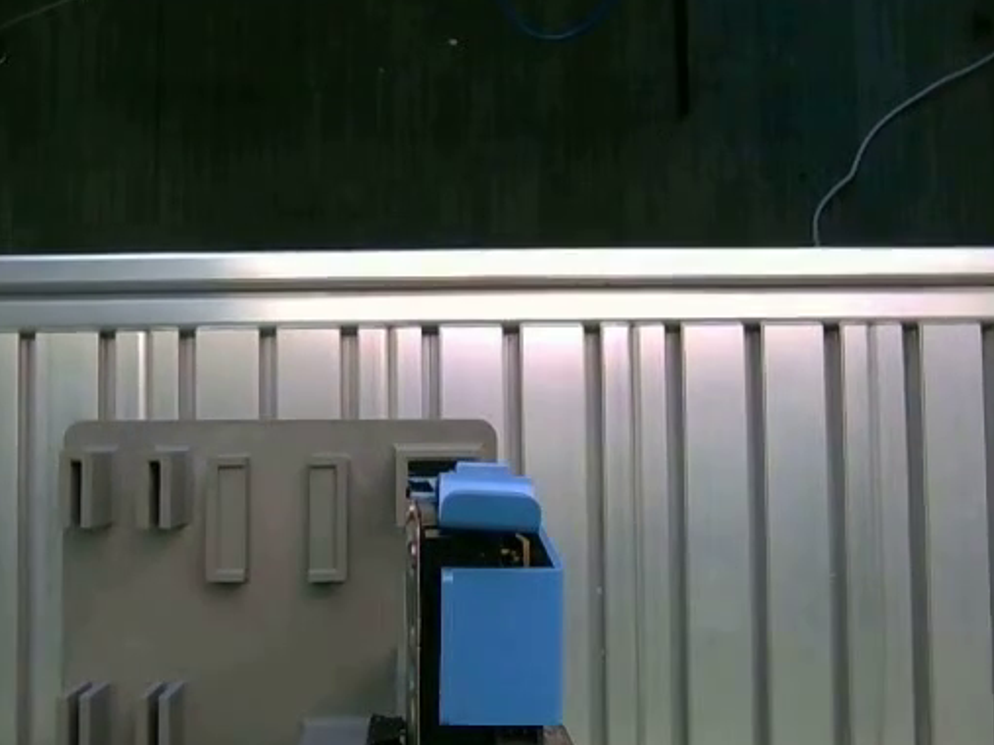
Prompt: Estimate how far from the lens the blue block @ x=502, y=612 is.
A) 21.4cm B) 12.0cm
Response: B

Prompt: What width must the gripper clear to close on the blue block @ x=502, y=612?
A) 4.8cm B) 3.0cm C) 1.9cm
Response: C

